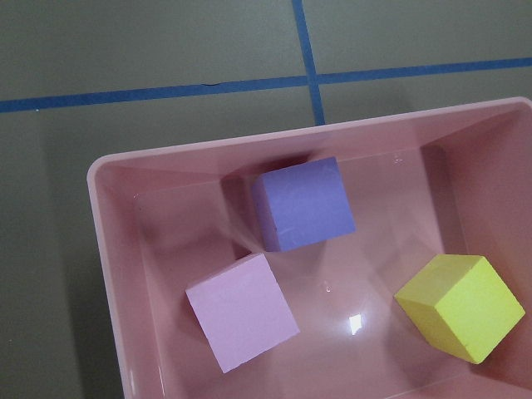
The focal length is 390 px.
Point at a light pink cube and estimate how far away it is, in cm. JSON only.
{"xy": [244, 316], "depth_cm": 27.5}
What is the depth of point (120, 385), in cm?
31.3
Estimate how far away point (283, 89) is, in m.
0.365
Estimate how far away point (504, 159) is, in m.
0.324
